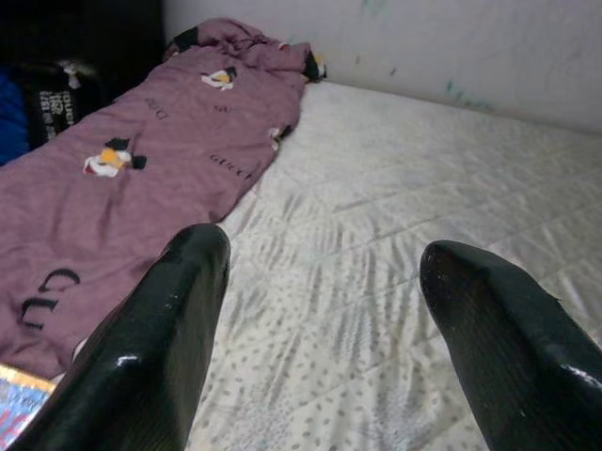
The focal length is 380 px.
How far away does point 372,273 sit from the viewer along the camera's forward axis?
1.913 ft

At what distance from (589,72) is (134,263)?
4.285 feet

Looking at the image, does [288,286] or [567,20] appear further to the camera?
[567,20]

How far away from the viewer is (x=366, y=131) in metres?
0.983

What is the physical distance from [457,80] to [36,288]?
1212 mm

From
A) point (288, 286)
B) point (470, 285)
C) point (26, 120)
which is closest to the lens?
point (470, 285)

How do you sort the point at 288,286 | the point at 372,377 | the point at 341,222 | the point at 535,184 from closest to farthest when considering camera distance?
the point at 372,377 → the point at 288,286 → the point at 341,222 → the point at 535,184

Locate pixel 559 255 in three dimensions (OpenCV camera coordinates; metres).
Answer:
(0.453, 0.053, 0.672)

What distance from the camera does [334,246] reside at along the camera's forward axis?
2.043 feet

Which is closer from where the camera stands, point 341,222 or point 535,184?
point 341,222

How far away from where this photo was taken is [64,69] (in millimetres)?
1058

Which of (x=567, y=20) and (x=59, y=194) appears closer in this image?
(x=59, y=194)

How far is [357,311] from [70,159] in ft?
1.936

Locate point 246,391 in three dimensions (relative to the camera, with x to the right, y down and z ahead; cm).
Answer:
(-6.2, 18.3, 42.0)

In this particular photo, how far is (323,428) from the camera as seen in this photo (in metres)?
0.396

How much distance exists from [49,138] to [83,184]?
0.671 meters

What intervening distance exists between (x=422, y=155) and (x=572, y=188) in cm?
34.8

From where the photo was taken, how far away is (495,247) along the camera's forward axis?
666 mm

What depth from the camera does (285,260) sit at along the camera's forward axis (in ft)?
1.920

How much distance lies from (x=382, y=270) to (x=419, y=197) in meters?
0.241

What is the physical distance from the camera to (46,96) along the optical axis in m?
1.110

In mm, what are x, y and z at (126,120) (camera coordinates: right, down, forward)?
(-388, -230, 838)

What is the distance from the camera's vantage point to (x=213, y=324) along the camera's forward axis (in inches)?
3.57
